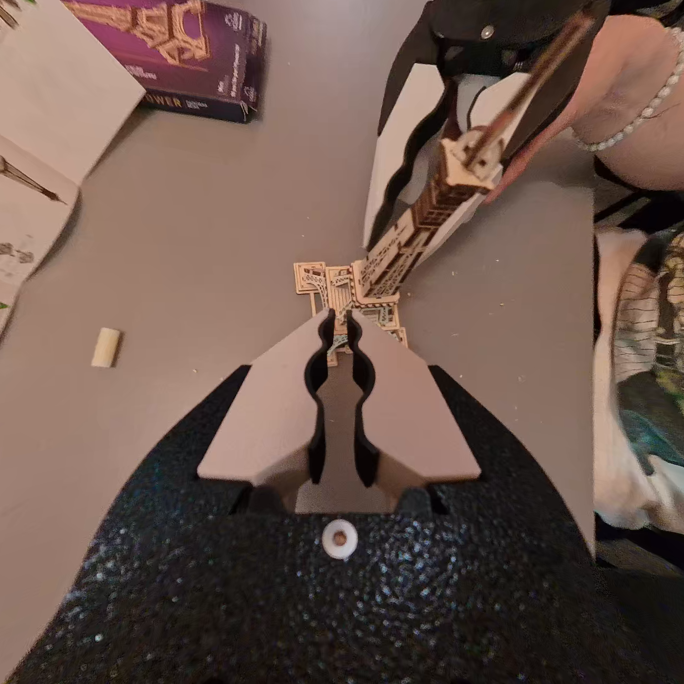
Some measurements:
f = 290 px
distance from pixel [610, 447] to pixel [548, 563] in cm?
38.0
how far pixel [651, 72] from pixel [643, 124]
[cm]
3.9
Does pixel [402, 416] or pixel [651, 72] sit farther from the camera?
pixel [651, 72]
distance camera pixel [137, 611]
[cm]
4.2
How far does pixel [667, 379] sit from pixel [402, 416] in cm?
36.5
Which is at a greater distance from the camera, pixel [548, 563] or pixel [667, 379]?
pixel [667, 379]
